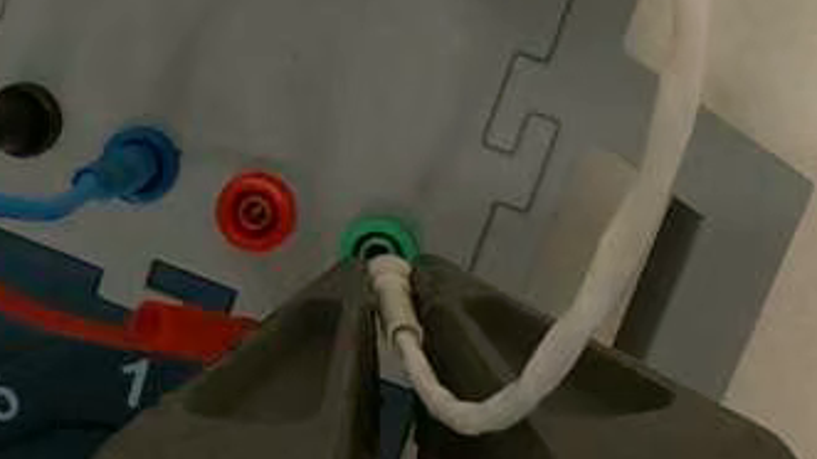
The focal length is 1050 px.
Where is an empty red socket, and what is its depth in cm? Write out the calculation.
Position in the image: (252, 210)
Edge pixels: (215, 212), (297, 212)
Size in the image = 297 - 215 = 82 px
Actual size ~ 1.4 cm
Depth = focal length * actual size / size in the image = 1050 * 1.4 / 82 = 17.9 cm
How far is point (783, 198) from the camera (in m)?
0.167
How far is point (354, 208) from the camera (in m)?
0.180
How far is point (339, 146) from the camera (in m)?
0.179
